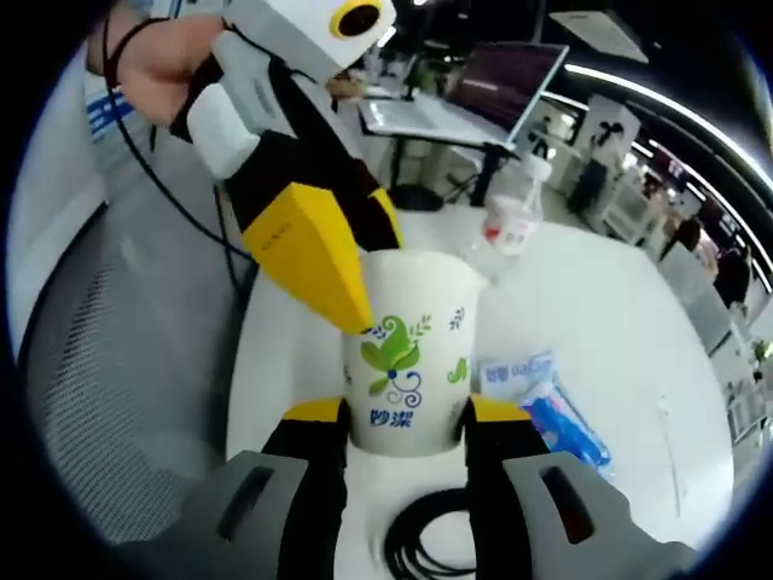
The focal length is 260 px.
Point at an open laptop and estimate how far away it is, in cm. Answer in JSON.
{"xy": [484, 92], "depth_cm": 42.0}
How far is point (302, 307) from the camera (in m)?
0.253
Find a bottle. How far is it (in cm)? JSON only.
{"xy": [513, 214], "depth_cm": 25.0}
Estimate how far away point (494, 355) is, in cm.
25.5
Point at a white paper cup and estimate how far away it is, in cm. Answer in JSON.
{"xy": [408, 344], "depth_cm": 9.0}
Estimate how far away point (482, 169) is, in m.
0.563
